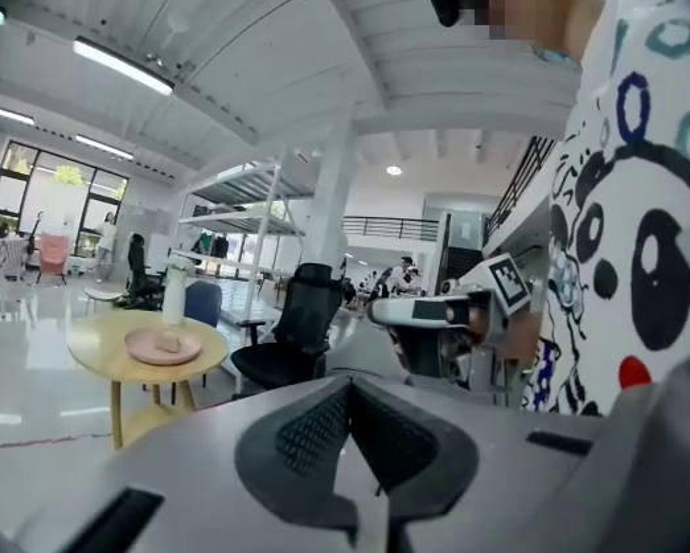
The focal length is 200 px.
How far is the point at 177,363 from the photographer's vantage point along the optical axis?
1.467ft

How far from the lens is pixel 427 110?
1433 millimetres

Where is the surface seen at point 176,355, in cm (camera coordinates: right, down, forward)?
(-49.4, 23.1, 46.1)

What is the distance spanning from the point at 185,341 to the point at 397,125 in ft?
7.731

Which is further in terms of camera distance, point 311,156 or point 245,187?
point 311,156

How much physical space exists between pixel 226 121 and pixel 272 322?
2.634 meters

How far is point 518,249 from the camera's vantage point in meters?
4.014

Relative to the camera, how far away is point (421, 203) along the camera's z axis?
7.322m

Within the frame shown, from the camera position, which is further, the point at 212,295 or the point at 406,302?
the point at 212,295

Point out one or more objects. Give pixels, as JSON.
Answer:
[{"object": "sponge", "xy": [168, 340]}, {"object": "table", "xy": [97, 345]}]

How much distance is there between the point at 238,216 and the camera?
5.084 ft

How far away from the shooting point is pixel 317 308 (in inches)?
58.34

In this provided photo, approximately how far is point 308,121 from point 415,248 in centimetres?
615.4

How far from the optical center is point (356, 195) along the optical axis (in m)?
8.279

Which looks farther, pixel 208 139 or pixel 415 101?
pixel 208 139

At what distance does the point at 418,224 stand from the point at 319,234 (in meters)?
6.631

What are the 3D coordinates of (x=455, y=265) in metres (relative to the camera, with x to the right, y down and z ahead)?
(3.497, -0.360, 5.855)

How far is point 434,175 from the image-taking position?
7.089 m
